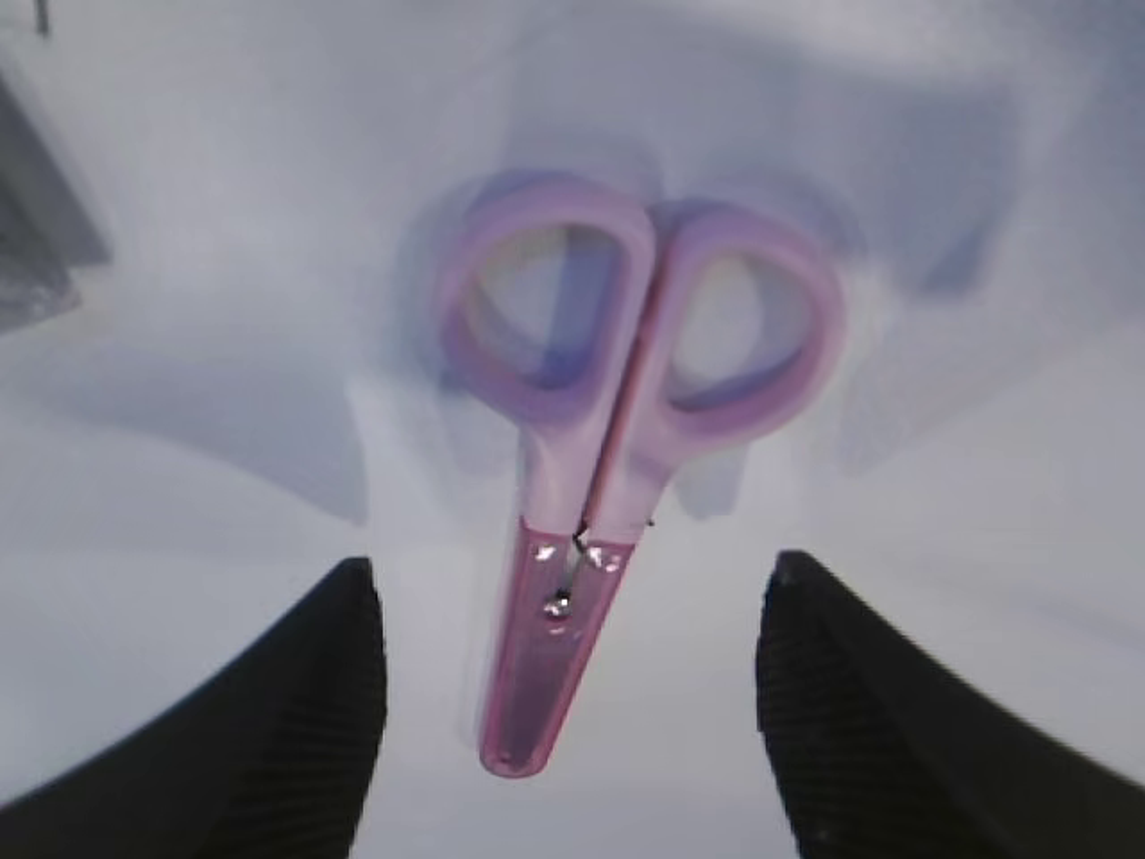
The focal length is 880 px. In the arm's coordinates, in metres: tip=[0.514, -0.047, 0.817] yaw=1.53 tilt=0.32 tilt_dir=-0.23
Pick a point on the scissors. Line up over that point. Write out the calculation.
Scissors: pixel (605, 433)
Going straight down, the gripper lands at: (571, 506)
Offset right in the image ≈ 0.006 m
Offset up in the image ≈ 0.012 m
Image right, in the arm's axes = (cos(yaw), sin(yaw)) = (cos(1.53), sin(1.53)) = (0.041, 0.999)
Image up, in the arm's axes = (-sin(yaw), cos(yaw)) = (-0.999, 0.041)
Move = offset right × image right + offset up × image up = 0.006 × (0.041, 0.999) + 0.012 × (-0.999, 0.041) = (-0.012, 0.006) m
New position = tip + move = (0.514, -0.047) + (-0.012, 0.006) = (0.502, -0.041) m
Length of the move = √((-0.012)² + 0.006²) = 0.013 m
Lined up already (within 0.02 m)? 0.013 < 0.02, so yes
